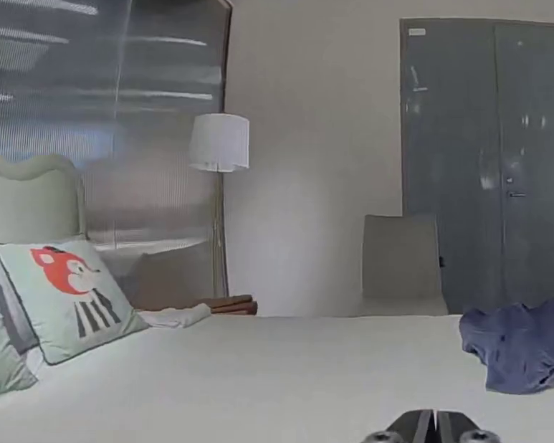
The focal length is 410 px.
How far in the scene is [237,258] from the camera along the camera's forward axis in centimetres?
318.0

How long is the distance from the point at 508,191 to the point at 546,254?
55.6cm

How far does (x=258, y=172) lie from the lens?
10.286ft

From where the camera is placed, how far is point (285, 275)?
10.035ft

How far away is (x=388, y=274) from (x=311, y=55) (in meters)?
1.93

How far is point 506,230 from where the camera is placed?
100.02 inches

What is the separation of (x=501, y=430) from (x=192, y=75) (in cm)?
286.6

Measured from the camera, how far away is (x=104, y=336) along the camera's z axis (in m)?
1.20

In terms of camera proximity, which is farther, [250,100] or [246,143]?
[250,100]

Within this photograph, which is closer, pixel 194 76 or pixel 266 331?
pixel 266 331

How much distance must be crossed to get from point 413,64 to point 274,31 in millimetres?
1164

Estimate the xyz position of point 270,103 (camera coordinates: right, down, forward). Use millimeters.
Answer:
(-86, -894, 3123)

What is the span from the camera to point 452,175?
2.67 m

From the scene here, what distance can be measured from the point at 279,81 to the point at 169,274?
1.63 m

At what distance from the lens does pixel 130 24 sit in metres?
2.16

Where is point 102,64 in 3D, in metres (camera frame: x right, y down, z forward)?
(-0.966, -0.786, 1.987)

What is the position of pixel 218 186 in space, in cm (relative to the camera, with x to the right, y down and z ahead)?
(-45.6, -26.1, 315.9)

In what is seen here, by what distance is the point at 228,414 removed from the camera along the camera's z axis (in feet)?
2.29

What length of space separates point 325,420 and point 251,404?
0.16m

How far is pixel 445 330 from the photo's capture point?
1.04 metres

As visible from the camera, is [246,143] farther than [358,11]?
No

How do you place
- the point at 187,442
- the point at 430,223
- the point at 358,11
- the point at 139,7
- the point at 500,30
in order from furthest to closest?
the point at 358,11 → the point at 500,30 → the point at 139,7 → the point at 430,223 → the point at 187,442

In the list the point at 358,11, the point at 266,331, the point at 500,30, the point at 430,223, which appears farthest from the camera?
the point at 358,11
